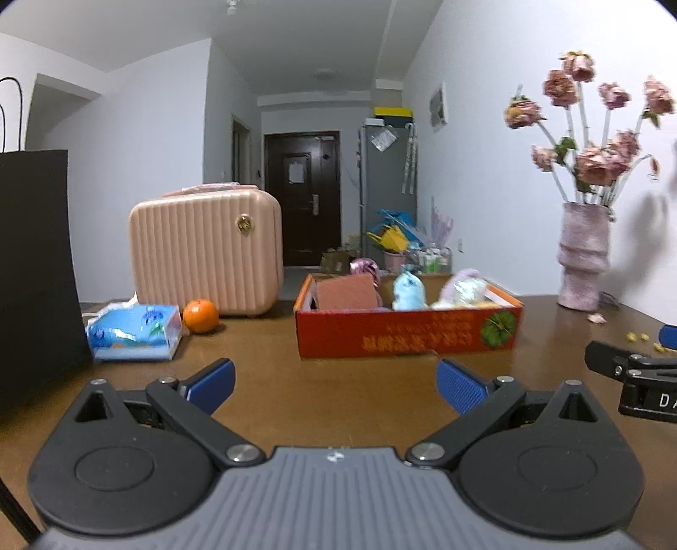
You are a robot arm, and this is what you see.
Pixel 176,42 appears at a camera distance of 83 in.
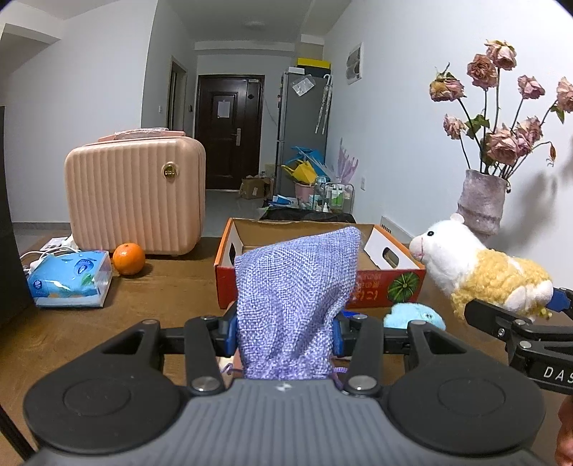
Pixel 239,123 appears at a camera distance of 173 in.
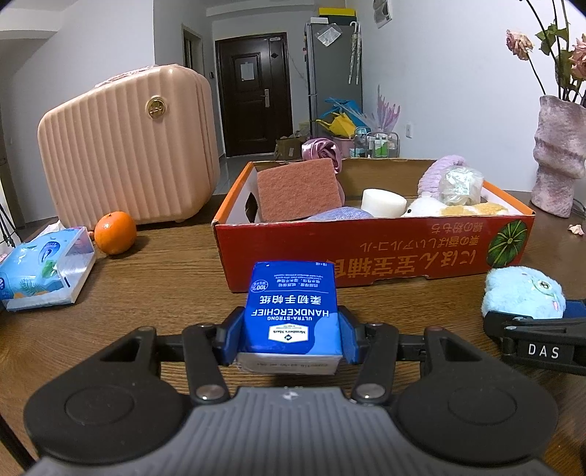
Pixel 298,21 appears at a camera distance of 132 in.
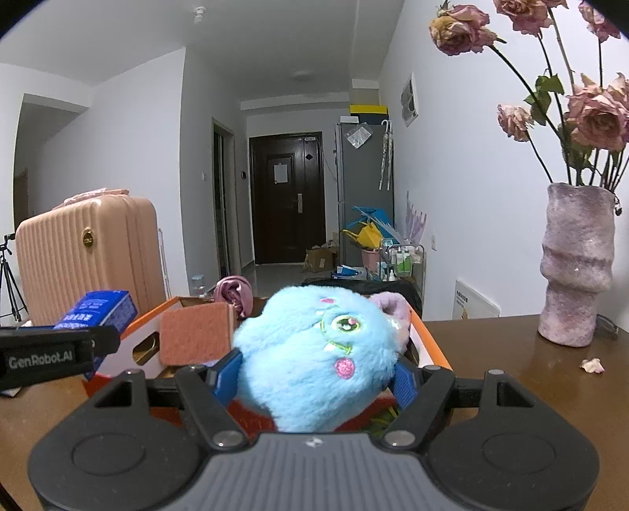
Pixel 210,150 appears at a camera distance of 120 in.
